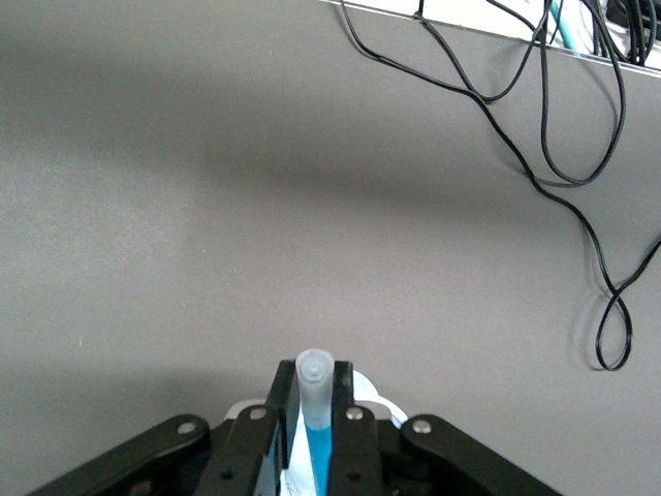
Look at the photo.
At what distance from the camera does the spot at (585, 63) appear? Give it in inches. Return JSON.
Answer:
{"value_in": 16.3}
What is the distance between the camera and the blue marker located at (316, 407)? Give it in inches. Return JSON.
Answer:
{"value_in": 6.5}
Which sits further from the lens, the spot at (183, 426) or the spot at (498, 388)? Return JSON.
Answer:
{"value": "spot at (498, 388)"}
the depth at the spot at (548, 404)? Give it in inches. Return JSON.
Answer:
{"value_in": 14.1}
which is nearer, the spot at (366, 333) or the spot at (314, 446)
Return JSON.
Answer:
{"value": "spot at (314, 446)"}
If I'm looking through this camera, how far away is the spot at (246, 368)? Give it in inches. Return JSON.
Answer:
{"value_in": 12.8}
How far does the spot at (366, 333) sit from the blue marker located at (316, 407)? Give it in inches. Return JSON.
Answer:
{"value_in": 7.2}
